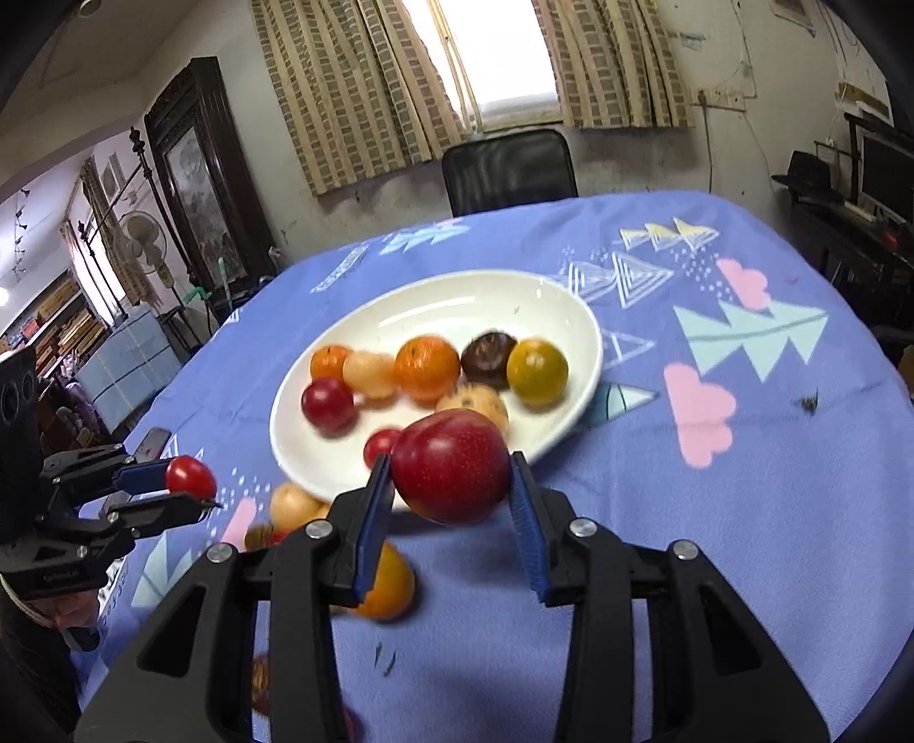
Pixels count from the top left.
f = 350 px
**Question:** The yellow-green citrus is the target. Does the red apple need to go farther from the camera or closer to it to reach it? Answer with one word.
**Answer:** farther

**Question:** So to get the red apple to the white plate near (576, 319), are we moving it closer to the camera or farther from the camera?
**Answer:** farther

**Question:** To reach the red apple, which vertical direction in the picture must the white plate near (576, 319) travel?
**Answer:** down

